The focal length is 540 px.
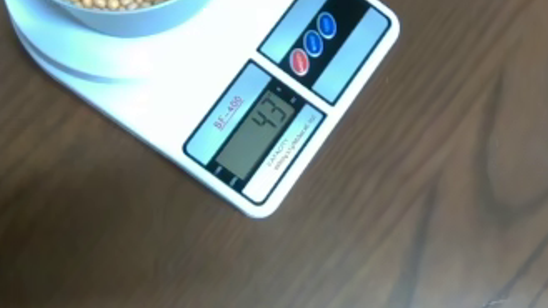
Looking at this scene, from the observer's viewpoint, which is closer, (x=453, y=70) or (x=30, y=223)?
(x=30, y=223)

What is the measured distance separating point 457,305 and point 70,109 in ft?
0.831

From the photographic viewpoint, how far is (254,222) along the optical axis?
1.018 feet

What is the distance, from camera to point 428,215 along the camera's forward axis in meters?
0.318

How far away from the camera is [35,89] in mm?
327

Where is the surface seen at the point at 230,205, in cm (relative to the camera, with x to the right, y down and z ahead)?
(-2.5, 3.0, 31.2)

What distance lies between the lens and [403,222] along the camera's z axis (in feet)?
1.035

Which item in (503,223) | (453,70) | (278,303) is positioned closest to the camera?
(278,303)

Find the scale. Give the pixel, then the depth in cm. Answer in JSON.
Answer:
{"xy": [224, 69], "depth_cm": 31.2}

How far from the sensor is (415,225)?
0.315 meters

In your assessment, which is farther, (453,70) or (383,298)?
(453,70)

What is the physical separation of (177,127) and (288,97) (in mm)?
66

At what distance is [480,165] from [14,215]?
0.275 meters

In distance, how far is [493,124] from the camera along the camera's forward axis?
337 millimetres

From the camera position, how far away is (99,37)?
0.968 feet

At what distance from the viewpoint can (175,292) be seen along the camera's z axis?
29.6 cm

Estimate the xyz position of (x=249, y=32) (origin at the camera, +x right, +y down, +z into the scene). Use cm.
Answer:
(-1.5, -7.0, 32.0)
